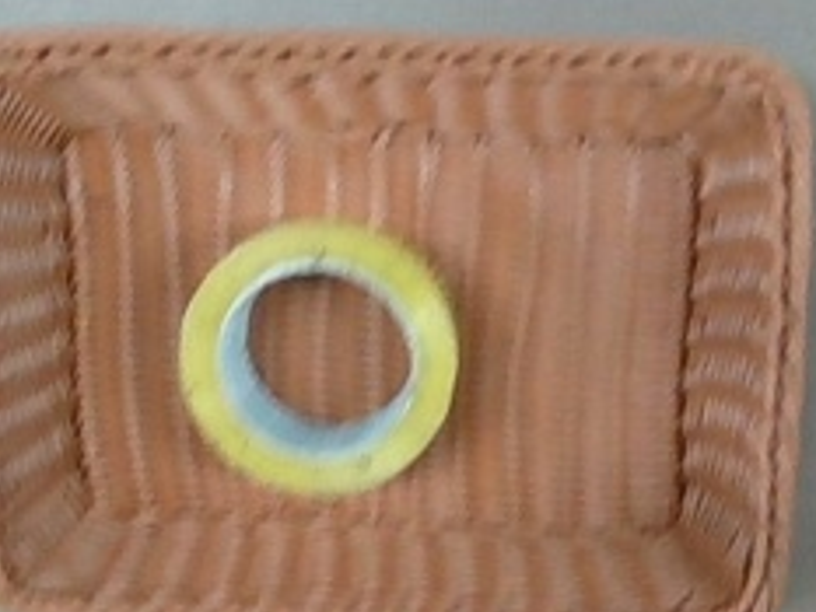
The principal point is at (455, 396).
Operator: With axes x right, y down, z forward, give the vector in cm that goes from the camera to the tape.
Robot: (-6.9, 2.4, 57.7)
